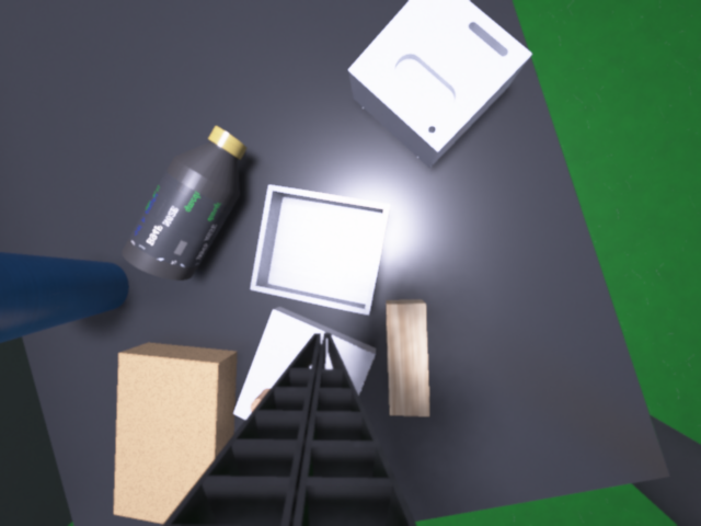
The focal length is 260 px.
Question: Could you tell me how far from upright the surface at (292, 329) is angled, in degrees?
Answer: 90

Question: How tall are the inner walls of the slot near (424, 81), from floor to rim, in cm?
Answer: 0.7

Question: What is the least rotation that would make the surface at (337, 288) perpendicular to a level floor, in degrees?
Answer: 90

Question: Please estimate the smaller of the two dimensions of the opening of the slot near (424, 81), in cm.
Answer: 2.3

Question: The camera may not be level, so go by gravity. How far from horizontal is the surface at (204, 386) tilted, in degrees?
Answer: 0

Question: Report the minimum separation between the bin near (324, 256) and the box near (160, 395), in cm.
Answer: 7.5

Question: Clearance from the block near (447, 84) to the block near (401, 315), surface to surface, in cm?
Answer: 12.5

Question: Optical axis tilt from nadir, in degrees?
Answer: 7

